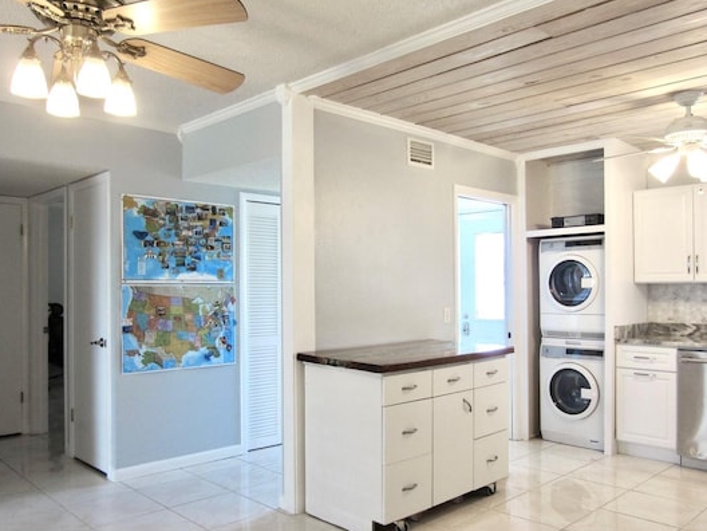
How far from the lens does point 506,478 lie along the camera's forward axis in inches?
149

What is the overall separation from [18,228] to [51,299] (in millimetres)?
3553

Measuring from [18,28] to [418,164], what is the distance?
276cm

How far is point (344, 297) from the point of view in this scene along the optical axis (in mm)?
3708

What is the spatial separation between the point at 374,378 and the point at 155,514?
1.53 meters

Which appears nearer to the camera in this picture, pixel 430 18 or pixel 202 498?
pixel 430 18

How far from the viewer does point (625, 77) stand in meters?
3.26

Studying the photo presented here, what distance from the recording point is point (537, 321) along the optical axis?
5.16 metres

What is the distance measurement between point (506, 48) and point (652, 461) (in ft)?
10.5

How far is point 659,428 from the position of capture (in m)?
4.33

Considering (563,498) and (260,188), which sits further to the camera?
(260,188)

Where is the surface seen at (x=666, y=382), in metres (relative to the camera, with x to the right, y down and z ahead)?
(2.23, 0.84, 4.32)

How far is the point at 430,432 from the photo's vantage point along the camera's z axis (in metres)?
3.25

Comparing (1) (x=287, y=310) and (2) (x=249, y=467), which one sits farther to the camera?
(2) (x=249, y=467)

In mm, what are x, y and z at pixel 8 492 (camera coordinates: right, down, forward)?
(-2170, 1428, 3742)

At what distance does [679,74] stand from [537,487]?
99.6 inches

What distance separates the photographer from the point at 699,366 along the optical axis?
13.6ft

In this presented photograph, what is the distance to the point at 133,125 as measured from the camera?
4.13 metres

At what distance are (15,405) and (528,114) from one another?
16.0ft

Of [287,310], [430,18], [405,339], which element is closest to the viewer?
[430,18]

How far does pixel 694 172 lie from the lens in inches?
147

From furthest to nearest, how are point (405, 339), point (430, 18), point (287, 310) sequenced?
1. point (405, 339)
2. point (287, 310)
3. point (430, 18)

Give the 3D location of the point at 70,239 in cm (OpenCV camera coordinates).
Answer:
(-214, -20, 456)
